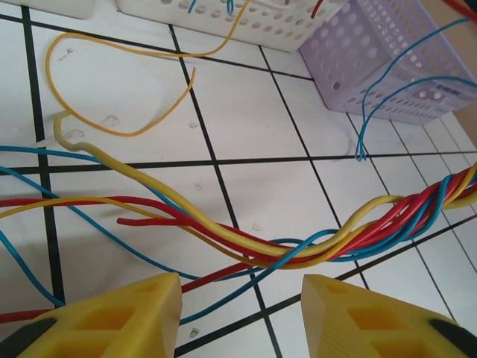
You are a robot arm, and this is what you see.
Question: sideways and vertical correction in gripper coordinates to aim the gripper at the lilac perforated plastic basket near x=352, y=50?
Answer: Shift 10.9 cm right and 5.9 cm up.

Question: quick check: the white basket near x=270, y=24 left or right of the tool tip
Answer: Right, I think.

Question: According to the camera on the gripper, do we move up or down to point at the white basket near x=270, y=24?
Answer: Move up in the image.

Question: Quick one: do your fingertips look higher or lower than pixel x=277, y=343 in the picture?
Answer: In the picture, the fingertips appear higher than pixel x=277, y=343.

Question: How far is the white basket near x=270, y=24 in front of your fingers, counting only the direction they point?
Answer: Something like 24.1 cm.

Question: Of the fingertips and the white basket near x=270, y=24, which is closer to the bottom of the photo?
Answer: The fingertips are nearer the bottom of the photo than the white basket near x=270, y=24.

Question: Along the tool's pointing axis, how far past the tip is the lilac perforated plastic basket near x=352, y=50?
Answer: Something like 24.3 cm.

